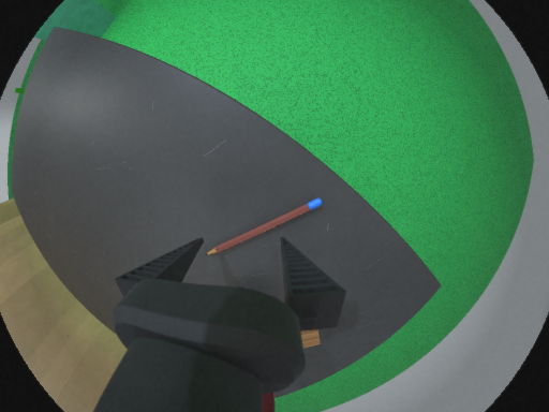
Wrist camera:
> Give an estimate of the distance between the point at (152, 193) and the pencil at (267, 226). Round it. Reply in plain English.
I'd say 13 centimetres.
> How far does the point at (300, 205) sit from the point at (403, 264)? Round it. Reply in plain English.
Straight line: 19 centimetres.
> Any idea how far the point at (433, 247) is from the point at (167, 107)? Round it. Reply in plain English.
That's roughly 172 centimetres.
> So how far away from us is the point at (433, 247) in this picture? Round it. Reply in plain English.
Looks like 105 centimetres.
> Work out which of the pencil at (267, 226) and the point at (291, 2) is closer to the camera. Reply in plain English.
Should be the pencil at (267, 226).
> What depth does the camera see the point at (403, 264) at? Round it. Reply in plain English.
Its depth is about 21 centimetres.
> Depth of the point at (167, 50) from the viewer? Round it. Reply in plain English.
It's roughly 64 centimetres from the lens.
